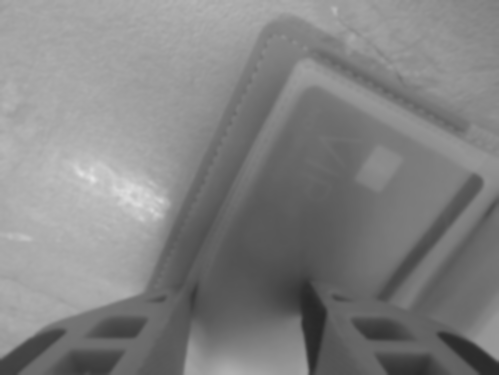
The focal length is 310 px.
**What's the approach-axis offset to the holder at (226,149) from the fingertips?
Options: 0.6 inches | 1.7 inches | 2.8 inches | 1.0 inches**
0.6 inches

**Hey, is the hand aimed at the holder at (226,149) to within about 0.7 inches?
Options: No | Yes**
No

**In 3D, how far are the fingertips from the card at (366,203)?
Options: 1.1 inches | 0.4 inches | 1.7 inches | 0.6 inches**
1.7 inches

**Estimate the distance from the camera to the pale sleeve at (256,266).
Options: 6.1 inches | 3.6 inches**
3.6 inches

